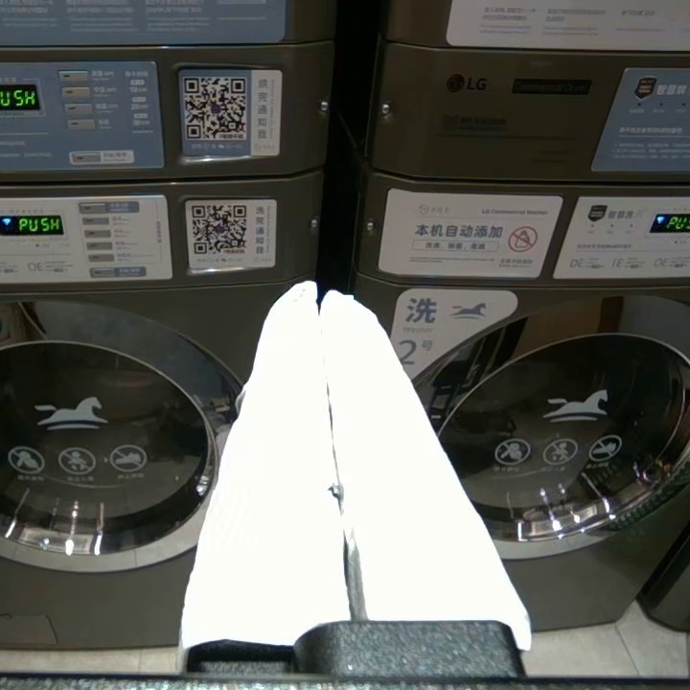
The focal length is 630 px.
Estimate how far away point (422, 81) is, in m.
0.618
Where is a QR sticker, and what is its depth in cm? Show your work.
Location: (216, 94)
Endpoints: (184, 108), (247, 108)
Span in pixels = 247 − 184 = 63 px
Real span ≈ 6.2 cm
Distance = focal length × real span ÷ span in pixels = 630 × 6.2 ÷ 63 = 62.0 cm
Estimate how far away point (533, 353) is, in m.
0.840
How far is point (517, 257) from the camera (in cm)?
73.5
